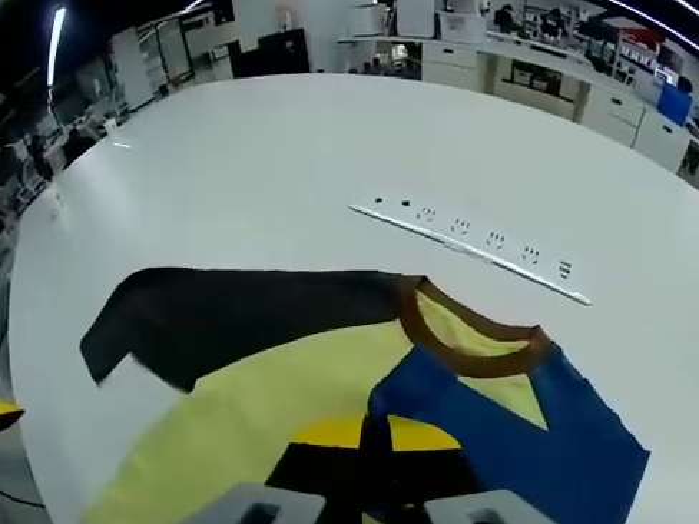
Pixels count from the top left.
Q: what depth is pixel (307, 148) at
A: 48.9 centimeters.
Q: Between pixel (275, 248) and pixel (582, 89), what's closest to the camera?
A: Pixel (275, 248).
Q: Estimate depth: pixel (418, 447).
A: 7.9 centimeters.
